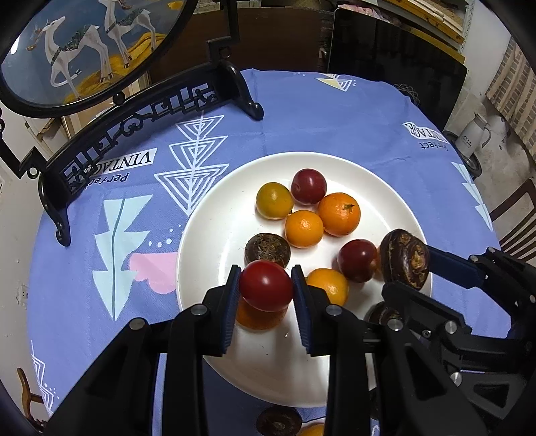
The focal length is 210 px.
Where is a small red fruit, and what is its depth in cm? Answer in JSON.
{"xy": [265, 285], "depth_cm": 10.1}
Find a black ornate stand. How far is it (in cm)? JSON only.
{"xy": [214, 82], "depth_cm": 27.9}
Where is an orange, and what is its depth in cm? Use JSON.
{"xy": [339, 211], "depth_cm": 18.3}
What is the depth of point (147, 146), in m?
0.284
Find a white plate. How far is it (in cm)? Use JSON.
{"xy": [268, 365], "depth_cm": 14.7}
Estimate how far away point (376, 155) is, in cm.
27.0
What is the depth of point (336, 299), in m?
0.151
